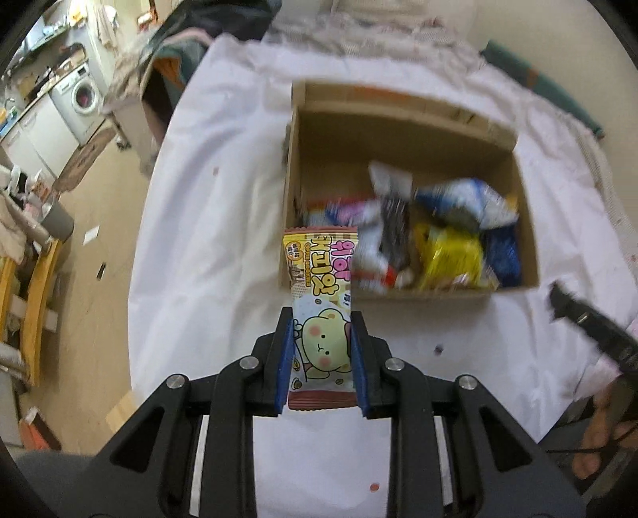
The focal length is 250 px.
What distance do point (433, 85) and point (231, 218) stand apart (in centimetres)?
71.5

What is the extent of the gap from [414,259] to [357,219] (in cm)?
10.6

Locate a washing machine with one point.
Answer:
[81,97]

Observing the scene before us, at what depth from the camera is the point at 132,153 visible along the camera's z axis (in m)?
1.169

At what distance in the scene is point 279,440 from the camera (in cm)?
19.9

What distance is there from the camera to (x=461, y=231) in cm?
26.0

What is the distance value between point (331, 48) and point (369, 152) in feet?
2.311

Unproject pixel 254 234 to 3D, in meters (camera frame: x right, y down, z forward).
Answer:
(-0.086, -0.028, 0.313)

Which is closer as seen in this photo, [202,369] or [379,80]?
[202,369]

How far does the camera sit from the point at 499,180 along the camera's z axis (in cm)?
26.0

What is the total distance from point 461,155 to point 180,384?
1.169ft

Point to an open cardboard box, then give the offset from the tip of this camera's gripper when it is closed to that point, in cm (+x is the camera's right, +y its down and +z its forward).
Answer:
(402, 115), offset (9.0, -18.7, 9.4)

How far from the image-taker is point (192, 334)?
0.245 meters

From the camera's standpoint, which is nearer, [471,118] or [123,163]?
[471,118]

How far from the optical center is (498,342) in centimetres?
24.7

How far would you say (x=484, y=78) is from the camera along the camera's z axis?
23.58 inches

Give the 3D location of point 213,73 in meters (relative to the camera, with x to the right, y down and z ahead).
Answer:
(-0.220, -0.374, 0.364)

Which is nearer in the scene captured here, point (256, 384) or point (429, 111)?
point (256, 384)

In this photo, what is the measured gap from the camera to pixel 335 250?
0.118 metres
